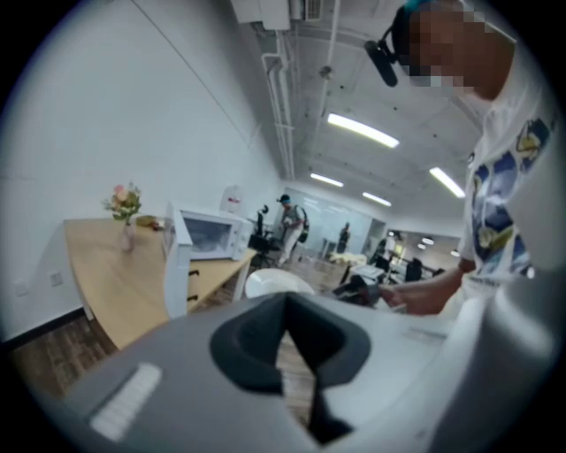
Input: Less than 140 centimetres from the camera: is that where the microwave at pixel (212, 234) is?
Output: yes
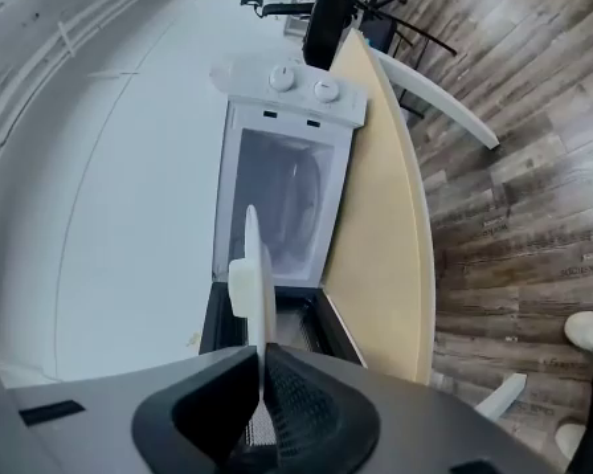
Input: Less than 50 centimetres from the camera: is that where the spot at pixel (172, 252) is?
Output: no
